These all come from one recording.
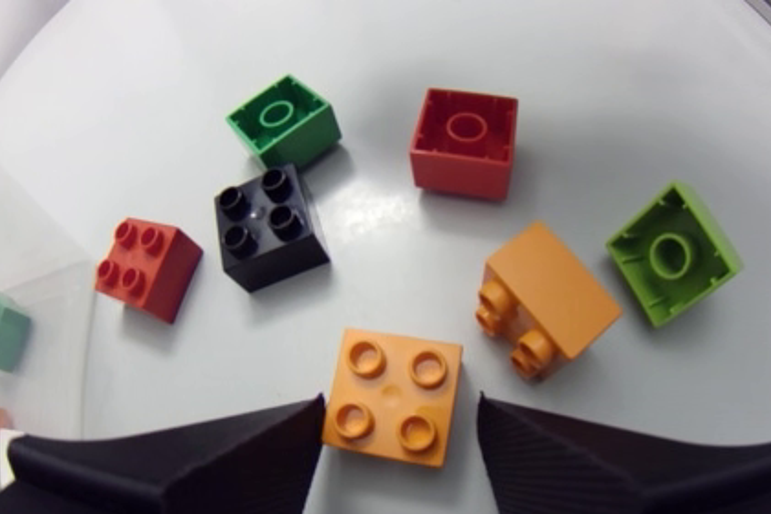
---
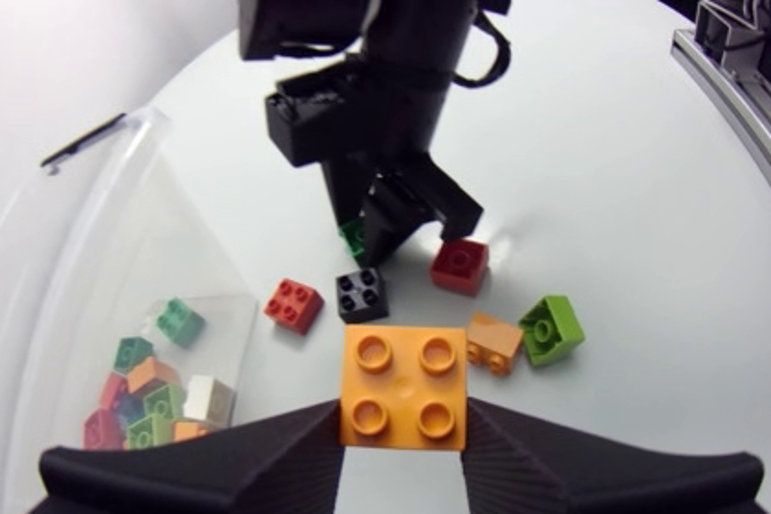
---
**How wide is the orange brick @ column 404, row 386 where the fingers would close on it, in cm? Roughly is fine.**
~3 cm

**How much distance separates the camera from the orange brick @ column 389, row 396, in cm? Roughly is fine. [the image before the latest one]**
~10 cm

